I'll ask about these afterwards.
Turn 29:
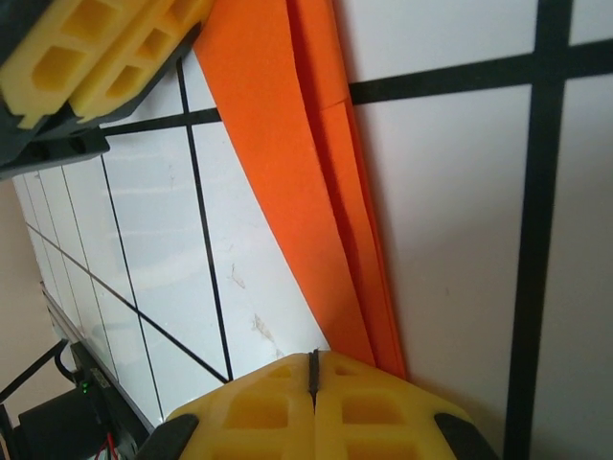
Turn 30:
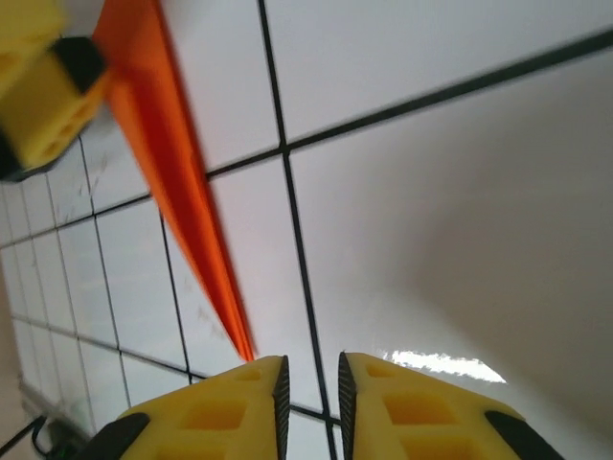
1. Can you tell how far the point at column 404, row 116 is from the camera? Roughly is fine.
Close to 0.10 metres.
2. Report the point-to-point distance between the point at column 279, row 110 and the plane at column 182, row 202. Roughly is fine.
~0.08 metres
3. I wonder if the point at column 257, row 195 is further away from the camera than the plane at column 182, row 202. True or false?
false
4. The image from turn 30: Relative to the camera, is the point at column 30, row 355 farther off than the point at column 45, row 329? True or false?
true
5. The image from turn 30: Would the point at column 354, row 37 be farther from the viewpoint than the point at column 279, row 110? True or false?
false
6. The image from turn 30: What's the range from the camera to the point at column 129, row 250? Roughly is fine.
Depth: 0.24 metres.
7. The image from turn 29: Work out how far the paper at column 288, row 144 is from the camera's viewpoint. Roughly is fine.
The depth is 0.08 metres.
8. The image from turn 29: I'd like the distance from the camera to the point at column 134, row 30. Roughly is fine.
It's 0.07 metres away.
